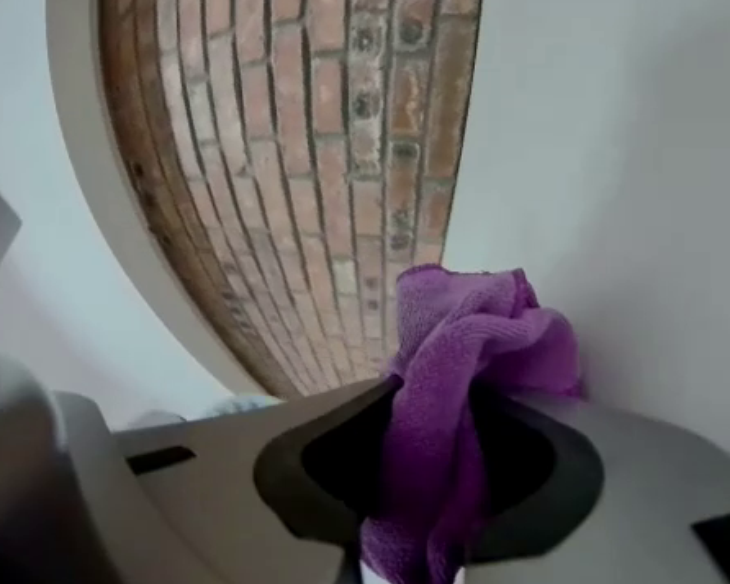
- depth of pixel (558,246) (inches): 5
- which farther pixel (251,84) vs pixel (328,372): pixel (328,372)
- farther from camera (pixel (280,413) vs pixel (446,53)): pixel (446,53)
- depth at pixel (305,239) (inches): 20
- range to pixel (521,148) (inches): 6
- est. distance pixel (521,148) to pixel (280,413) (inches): 9
